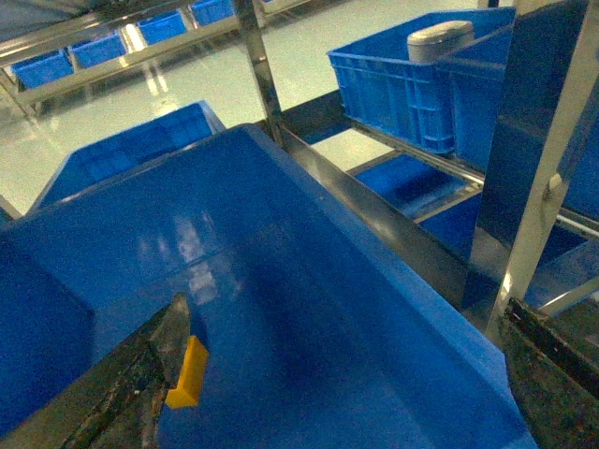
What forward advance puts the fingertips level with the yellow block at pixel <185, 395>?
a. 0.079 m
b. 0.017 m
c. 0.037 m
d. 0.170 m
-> d.
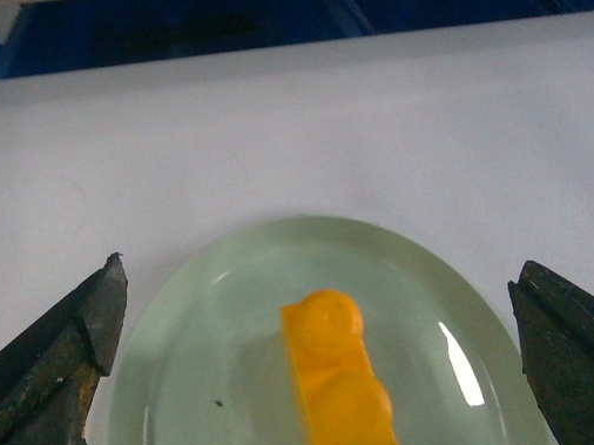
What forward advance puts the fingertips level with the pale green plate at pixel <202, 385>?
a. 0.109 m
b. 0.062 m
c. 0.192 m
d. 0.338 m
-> b.
